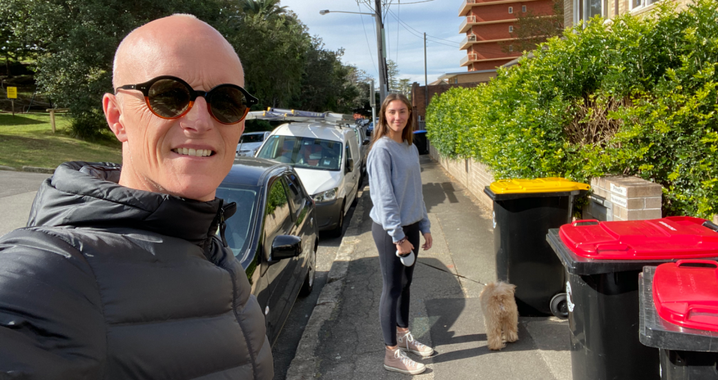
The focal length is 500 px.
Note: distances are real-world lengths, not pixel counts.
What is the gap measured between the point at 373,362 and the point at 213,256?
299 centimetres

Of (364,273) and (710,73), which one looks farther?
(364,273)

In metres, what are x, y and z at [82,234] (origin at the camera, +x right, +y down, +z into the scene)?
(-0.52, 0.08, 0.95)

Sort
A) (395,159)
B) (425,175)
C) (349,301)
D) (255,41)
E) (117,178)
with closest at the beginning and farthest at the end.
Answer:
(117,178)
(395,159)
(349,301)
(425,175)
(255,41)

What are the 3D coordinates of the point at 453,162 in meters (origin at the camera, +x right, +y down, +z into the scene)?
(2.53, -0.75, 13.54)

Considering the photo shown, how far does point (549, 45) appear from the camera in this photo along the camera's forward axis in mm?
5273

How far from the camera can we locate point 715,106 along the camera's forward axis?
12.6ft

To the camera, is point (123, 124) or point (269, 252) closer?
point (123, 124)

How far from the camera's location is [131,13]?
20.7 metres

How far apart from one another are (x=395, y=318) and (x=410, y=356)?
1.57 feet

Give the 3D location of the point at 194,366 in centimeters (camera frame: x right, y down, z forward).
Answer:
(-33, 35, 101)

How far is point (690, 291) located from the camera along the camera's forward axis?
2.02 m

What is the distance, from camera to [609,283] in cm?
272

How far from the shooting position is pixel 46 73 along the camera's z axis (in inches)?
800

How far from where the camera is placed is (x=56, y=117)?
87.4 ft

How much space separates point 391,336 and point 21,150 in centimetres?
1775

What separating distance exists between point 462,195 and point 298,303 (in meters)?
6.08

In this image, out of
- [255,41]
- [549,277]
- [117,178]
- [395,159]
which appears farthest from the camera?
[255,41]

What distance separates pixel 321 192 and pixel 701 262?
20.7ft

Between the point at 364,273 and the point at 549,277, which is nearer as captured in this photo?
the point at 549,277

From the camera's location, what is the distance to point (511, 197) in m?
4.08

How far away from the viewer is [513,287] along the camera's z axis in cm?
395
